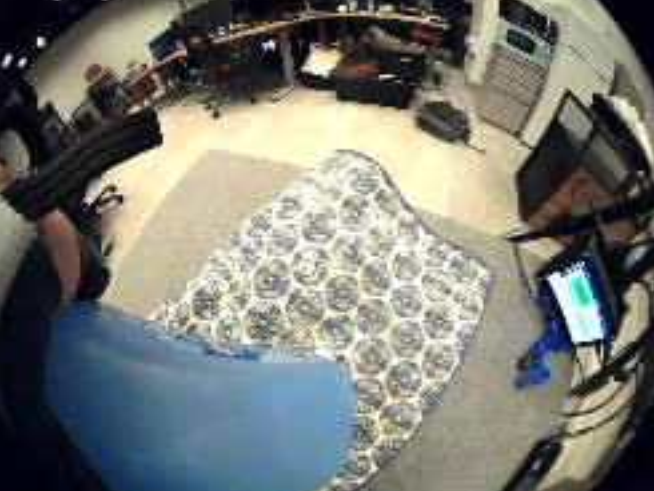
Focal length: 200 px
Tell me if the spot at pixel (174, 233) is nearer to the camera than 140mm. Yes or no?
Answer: no
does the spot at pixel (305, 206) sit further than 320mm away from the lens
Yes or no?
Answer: no
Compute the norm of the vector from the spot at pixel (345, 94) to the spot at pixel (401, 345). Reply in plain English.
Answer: I get 1673mm.
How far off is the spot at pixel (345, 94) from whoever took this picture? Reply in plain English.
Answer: It's 1297mm away.
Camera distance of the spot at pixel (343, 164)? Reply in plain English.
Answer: Looks like 215mm.
